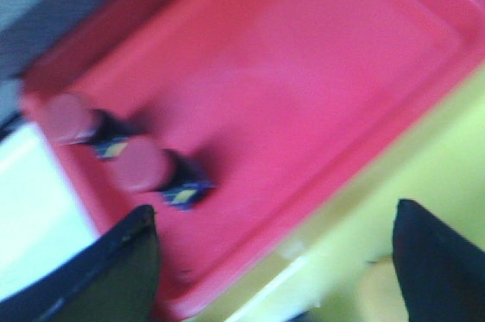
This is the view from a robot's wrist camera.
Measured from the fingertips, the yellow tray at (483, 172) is 221 mm away.
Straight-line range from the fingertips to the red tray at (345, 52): 246 mm.
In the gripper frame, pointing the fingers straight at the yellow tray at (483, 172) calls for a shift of 137 mm right and 64 mm down.
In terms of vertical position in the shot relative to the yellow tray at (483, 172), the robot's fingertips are further down.
